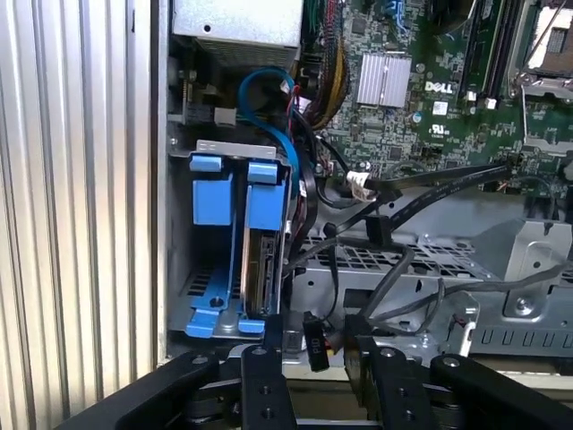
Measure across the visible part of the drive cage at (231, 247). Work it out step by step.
Actual size ≈ 12.2 cm
Edge pixels: (222, 337), (243, 145)
Apparent size = √((243 − 222)² + (337 − 145)²) = 193 px
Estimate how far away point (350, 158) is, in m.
0.335
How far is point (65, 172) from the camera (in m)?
0.347
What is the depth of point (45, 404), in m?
0.413
